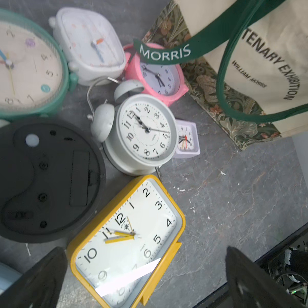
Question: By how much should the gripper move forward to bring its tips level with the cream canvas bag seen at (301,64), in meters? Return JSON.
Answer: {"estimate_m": 0.196}

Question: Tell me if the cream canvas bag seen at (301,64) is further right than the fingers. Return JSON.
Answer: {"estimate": true}

